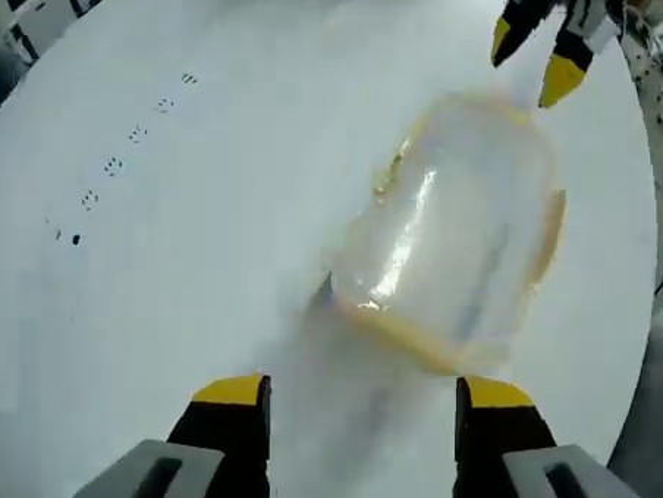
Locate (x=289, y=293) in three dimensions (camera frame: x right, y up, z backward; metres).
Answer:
(-0.030, -0.031, -0.216)

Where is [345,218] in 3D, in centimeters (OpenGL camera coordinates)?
(1.0, 2.3, -23.2)

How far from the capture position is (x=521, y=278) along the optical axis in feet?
0.711

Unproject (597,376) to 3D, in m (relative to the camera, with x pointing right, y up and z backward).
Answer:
(0.238, -0.123, -0.187)

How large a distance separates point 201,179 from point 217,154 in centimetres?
2.6

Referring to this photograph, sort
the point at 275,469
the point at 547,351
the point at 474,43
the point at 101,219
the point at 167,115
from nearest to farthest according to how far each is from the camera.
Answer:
1. the point at 275,469
2. the point at 547,351
3. the point at 101,219
4. the point at 167,115
5. the point at 474,43

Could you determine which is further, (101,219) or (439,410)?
(101,219)

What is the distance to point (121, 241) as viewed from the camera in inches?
8.95

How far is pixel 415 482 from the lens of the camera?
0.568ft

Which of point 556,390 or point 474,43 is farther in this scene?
point 474,43

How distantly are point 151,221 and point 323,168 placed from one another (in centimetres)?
15.3

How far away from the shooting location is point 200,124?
261 mm

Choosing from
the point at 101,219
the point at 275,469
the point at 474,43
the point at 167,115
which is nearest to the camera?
the point at 275,469

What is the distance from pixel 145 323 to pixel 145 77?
0.953 ft

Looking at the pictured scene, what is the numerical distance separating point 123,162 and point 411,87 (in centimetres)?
29.8

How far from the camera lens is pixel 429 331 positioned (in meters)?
0.207

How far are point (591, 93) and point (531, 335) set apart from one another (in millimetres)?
375

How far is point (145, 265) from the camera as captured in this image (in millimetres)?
221

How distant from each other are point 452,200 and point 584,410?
232 millimetres

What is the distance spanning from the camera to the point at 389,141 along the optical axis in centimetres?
25.1

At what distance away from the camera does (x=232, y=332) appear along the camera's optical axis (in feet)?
0.680

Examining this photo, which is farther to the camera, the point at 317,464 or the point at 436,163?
the point at 436,163

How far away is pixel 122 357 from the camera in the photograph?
0.198 meters
